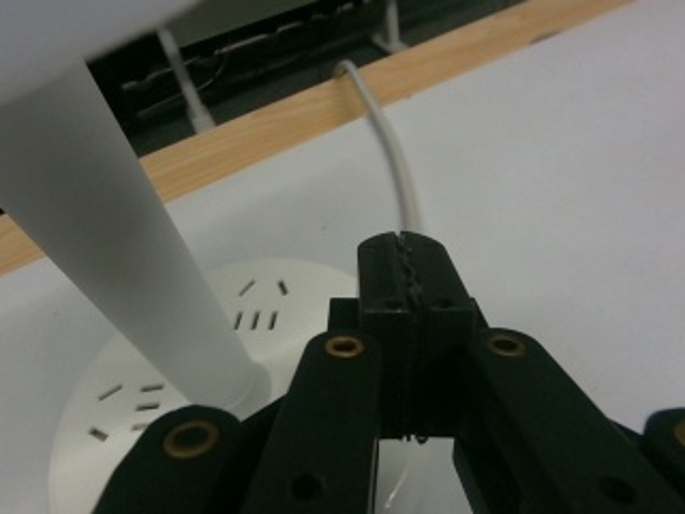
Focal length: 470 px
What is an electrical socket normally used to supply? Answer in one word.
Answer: Electricity
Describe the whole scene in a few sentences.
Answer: A black robot gripper with its jaws together reaches over a white surface with a wooden edge. To the left, a white pole rises from a round white base with power socket slots in it. A pale cable runs over the wooden edge, with a dark area beyond it.
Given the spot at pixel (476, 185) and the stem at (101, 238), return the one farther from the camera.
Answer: the spot at pixel (476, 185)
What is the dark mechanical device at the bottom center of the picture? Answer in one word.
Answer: Gripper
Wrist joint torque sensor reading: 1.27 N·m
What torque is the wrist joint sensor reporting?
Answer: The wrist joint torque sensor reports 1.27 N·m.
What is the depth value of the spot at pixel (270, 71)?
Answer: 175.6 centimeters
